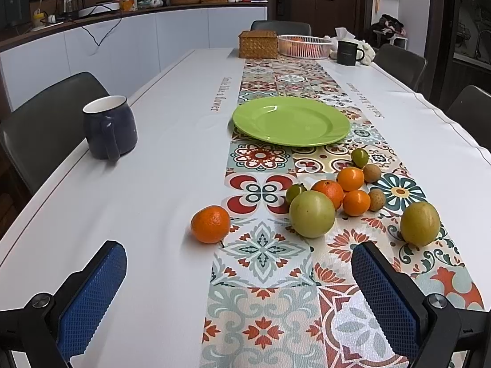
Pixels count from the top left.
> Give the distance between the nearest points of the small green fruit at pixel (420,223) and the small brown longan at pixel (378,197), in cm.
3.9
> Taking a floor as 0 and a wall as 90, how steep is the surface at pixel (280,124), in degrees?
3
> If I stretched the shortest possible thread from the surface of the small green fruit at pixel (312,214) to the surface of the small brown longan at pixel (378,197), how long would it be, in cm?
6.8
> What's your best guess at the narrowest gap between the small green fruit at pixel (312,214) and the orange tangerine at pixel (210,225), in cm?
6.0
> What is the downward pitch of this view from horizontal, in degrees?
37
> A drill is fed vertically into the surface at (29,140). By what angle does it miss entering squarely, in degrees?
59
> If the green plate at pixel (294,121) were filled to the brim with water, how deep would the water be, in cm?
1.6
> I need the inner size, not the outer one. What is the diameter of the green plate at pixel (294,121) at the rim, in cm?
19.1
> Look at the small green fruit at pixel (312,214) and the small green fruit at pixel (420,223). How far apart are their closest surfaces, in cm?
7.9
